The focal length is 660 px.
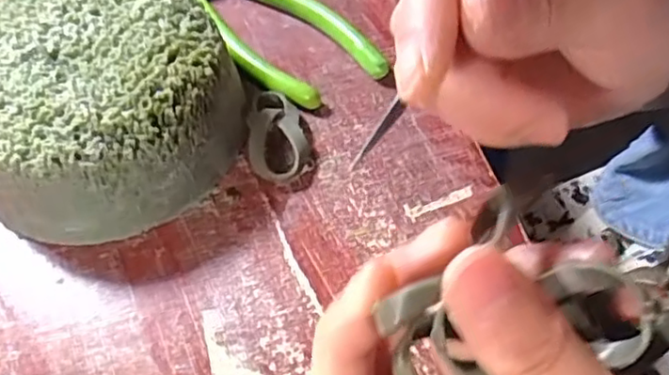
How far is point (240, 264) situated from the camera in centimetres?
24.5

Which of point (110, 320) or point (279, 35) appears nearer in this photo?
point (110, 320)

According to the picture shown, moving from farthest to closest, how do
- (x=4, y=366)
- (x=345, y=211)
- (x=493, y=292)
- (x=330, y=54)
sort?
(x=330, y=54)
(x=345, y=211)
(x=4, y=366)
(x=493, y=292)

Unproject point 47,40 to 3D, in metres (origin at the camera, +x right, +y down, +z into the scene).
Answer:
(-0.105, -0.053, 0.245)

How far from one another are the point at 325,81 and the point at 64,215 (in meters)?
0.124

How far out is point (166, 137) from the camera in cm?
23.4

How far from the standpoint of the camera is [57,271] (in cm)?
24.5

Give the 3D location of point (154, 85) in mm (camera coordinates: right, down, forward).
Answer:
(-63, -36, 234)

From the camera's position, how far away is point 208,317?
0.234 m

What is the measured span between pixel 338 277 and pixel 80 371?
93mm

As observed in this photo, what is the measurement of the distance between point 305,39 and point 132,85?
102 mm

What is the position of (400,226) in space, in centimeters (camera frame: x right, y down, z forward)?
(2.5, 1.5, 25.4)

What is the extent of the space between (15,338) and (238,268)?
79 millimetres

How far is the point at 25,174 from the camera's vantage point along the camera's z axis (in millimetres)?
225

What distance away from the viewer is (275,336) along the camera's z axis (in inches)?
9.04

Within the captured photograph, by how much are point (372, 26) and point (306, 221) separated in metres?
0.112

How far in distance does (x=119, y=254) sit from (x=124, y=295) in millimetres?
18

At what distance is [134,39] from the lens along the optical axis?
248 millimetres

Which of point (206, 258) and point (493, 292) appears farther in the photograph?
point (206, 258)

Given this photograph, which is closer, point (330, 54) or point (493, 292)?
point (493, 292)

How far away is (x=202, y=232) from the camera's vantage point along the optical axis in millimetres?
253

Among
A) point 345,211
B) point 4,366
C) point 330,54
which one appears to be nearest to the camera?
point 4,366

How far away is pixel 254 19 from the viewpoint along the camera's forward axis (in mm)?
319
